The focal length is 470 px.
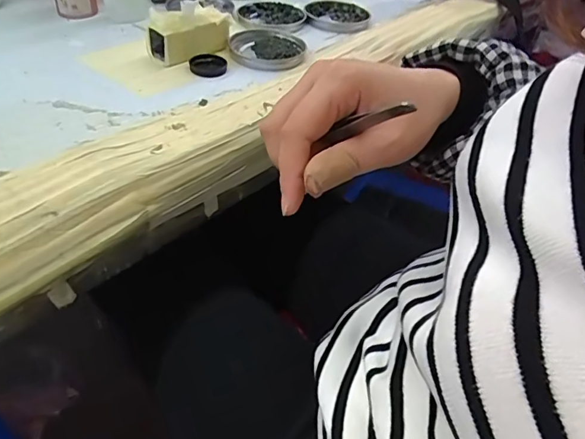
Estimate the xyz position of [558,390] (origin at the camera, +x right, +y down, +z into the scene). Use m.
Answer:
(0.077, 0.050, 0.144)

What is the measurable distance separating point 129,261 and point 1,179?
4.12 inches

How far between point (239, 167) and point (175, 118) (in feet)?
0.215

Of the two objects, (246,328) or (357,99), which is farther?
(246,328)

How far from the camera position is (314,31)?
21.71 inches

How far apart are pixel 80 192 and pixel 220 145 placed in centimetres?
11.4

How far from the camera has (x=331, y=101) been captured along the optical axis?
25.3cm

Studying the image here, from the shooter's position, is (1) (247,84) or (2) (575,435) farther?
(1) (247,84)

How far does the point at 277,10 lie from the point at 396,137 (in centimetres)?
37.9

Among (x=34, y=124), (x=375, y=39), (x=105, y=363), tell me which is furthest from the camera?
(x=105, y=363)

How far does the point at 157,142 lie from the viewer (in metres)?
0.351

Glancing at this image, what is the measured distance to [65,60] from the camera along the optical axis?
1.421 feet

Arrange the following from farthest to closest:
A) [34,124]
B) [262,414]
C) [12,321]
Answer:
1. [262,414]
2. [34,124]
3. [12,321]

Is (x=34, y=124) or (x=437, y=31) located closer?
(x=34, y=124)

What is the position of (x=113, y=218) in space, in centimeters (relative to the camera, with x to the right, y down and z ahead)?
(-11.7, -0.1, 30.2)

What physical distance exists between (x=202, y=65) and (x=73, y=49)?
136 mm

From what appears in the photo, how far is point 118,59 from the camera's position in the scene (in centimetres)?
45.3

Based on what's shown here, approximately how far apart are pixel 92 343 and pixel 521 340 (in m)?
0.568

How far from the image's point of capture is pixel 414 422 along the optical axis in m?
0.265

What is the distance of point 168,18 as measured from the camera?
43.4 cm

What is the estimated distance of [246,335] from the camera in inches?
16.78

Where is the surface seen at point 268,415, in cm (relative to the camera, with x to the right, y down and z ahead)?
(-2.1, 16.7, 40.5)

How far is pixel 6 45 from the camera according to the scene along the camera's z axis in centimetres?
41.9
